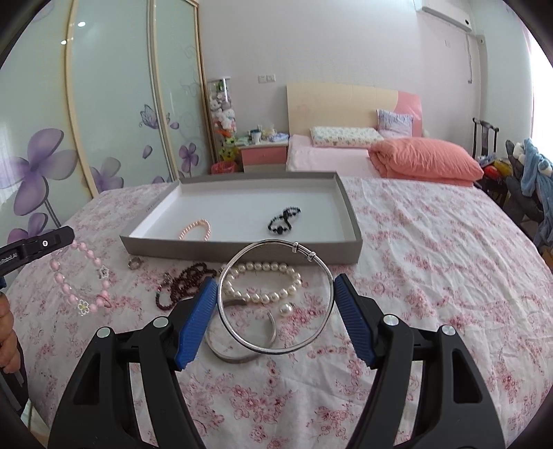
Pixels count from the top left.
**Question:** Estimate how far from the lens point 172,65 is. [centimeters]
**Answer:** 127.7

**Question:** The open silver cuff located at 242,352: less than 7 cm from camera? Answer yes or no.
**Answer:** No

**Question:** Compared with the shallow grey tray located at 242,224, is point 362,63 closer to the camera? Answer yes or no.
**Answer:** No

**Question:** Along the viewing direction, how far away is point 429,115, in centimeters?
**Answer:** 175.1

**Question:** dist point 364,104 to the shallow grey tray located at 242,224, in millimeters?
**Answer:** 2137

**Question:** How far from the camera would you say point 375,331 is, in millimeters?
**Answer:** 67

